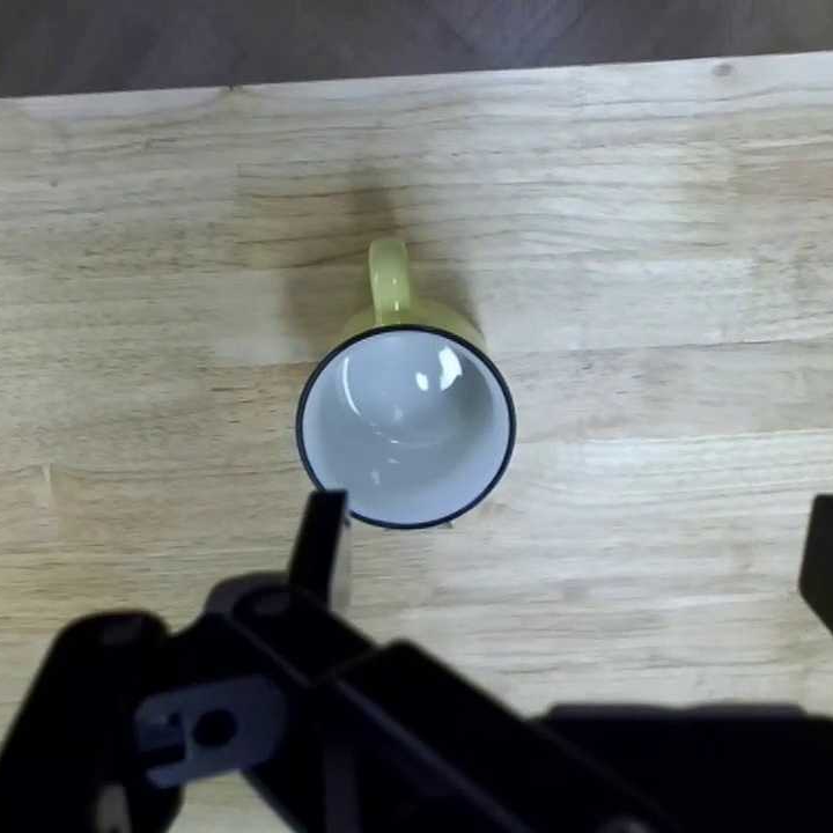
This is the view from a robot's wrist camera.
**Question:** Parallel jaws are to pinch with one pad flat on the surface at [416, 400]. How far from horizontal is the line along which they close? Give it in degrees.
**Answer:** 78°

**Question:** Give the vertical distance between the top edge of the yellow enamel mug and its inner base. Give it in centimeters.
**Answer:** 8.2 centimeters

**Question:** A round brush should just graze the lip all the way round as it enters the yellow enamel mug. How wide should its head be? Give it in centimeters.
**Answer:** 8.8 centimeters

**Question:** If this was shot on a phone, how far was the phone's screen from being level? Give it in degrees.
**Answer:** 20°

